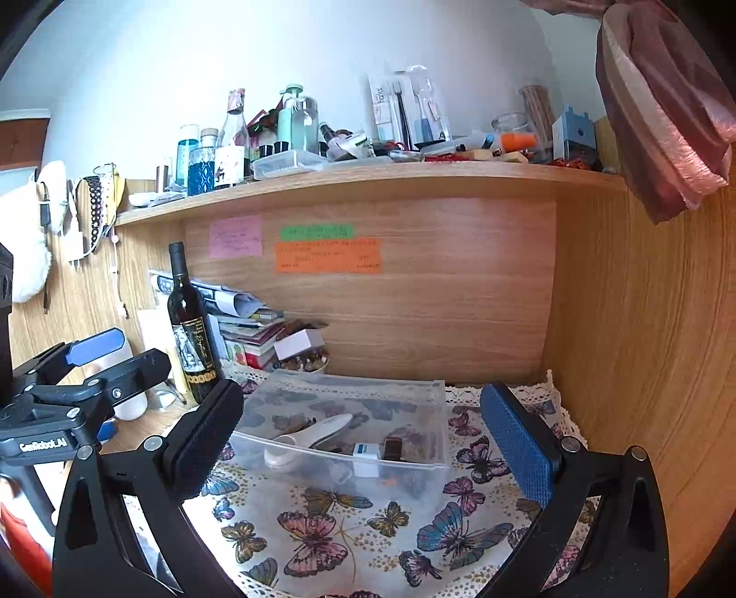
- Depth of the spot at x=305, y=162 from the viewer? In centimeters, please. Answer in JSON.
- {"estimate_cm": 25.3}
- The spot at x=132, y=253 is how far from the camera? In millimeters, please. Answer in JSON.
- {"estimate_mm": 429}
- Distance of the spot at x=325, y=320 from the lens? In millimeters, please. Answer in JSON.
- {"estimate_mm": 549}
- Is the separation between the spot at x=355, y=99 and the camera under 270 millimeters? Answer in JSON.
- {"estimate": false}
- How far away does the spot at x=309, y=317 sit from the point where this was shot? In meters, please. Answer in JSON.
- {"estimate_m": 0.556}
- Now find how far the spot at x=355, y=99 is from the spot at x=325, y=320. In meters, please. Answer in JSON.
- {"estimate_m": 0.437}
